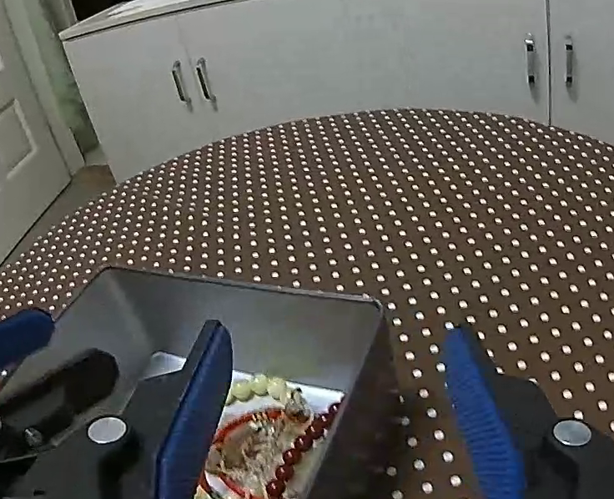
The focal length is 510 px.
From this vantage point, how far off is the spot at (289, 195)?
(A) 38 centimetres (B) 19 centimetres (C) 9 centimetres (D) 5 centimetres
Answer: A
Which is nearer in depth, the spot at (98, 471) or the spot at (258, 79)?
(A) the spot at (258, 79) (B) the spot at (98, 471)
Answer: B
Tell me how far into the scene the spot at (153, 157) sits, measured from the camera.
(A) 129 centimetres (B) 27 centimetres (C) 13 centimetres (D) 59 centimetres
Answer: A
How far is the spot at (418, 56) from me, looking through this camera?
(A) 142 centimetres (B) 55 centimetres (C) 88 centimetres (D) 227 centimetres
Answer: C
How far is the spot at (75, 171) from where the picture was taken?
(A) 122 centimetres (B) 231 centimetres (C) 65 centimetres (D) 437 centimetres
Answer: B
What's the straight distance from the spot at (218, 47) over to the spot at (98, 471)?
(A) 206 centimetres (B) 107 centimetres (C) 55 centimetres
Answer: B
